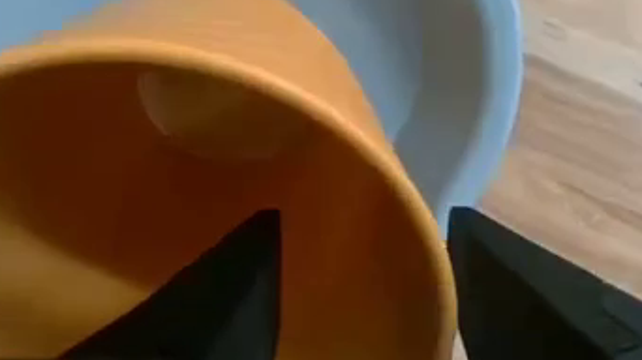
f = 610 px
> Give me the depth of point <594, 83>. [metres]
0.179
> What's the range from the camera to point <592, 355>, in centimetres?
6.3
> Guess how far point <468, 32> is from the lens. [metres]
0.159
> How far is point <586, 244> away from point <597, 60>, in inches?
2.6
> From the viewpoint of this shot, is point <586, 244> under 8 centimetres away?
no
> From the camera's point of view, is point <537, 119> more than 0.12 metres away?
yes
